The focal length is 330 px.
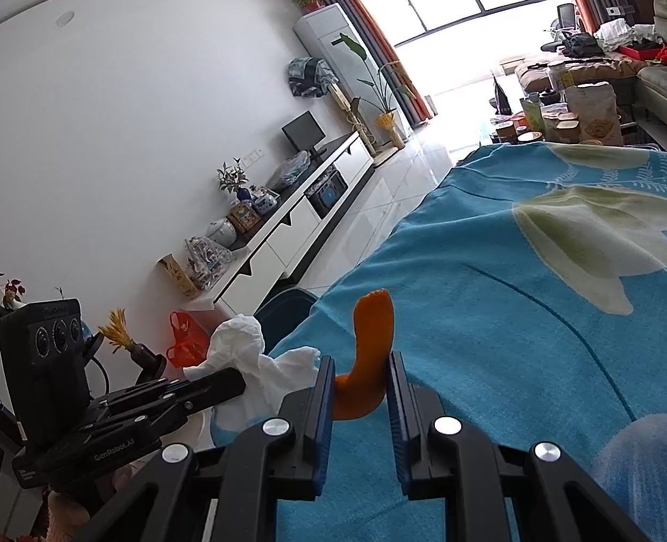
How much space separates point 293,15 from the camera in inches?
114.96

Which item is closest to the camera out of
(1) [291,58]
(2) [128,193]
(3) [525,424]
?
(3) [525,424]

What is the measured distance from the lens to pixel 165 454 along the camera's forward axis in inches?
2.58

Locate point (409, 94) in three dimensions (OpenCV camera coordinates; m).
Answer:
(0.806, -1.977, 3.237)

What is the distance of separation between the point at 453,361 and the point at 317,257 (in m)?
2.054

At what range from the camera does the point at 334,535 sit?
0.443ft

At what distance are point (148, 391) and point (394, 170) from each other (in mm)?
2809

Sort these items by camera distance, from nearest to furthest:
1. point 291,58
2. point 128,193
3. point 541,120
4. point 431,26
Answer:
point 541,120 < point 128,193 < point 291,58 < point 431,26

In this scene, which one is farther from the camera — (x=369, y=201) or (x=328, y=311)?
(x=369, y=201)

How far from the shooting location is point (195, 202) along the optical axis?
79.19 inches

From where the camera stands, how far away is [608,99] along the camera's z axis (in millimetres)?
608

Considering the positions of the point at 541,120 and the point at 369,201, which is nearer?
the point at 541,120

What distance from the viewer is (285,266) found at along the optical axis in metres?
2.041

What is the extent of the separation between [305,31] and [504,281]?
12.086ft

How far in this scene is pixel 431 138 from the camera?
2967 mm

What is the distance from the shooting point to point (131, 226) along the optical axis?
1.668m

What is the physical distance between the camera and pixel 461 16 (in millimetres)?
3288

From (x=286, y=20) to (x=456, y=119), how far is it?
2.166 metres

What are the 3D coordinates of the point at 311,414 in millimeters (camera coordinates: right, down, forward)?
(-7, 40, 86)

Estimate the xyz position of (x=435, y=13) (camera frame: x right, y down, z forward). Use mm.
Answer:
(1322, -3632, 3422)

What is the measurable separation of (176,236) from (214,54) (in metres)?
1.583

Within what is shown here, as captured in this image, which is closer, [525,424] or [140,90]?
[525,424]

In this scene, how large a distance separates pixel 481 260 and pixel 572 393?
13.2 cm
